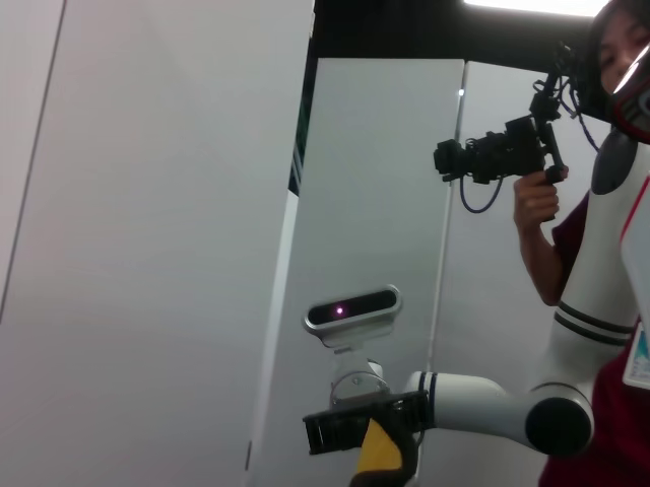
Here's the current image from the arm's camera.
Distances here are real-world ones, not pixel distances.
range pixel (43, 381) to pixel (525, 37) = 3585 millimetres
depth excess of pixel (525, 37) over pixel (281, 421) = 2285 millimetres
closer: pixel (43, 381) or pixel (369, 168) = pixel (43, 381)
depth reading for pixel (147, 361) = 894 millimetres
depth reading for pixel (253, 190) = 956 millimetres
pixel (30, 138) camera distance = 888 millimetres
